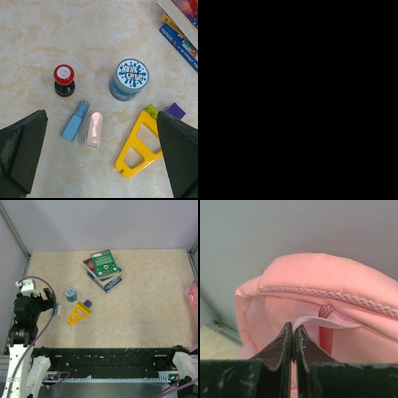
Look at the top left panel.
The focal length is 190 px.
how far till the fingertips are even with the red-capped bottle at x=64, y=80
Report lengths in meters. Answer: 0.145 m
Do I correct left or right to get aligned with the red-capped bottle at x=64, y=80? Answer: Left
